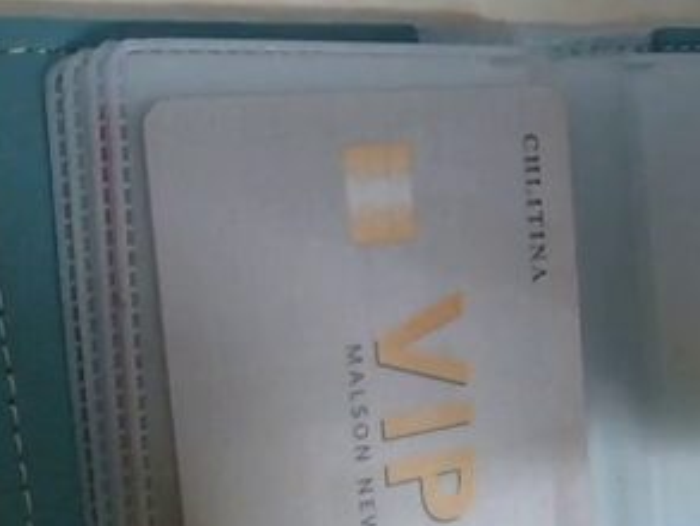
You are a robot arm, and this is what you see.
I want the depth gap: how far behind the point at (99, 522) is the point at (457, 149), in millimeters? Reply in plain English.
Subtracting the depth of the point at (99, 522) from that of the point at (457, 149) gives 21 mm.

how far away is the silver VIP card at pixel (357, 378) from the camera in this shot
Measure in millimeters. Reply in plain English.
The z-distance from the camera to the silver VIP card at pixel (357, 378) is 106 mm.

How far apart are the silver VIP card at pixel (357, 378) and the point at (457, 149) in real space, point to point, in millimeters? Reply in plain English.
Between the silver VIP card at pixel (357, 378) and the point at (457, 149), the distance is 30 mm.

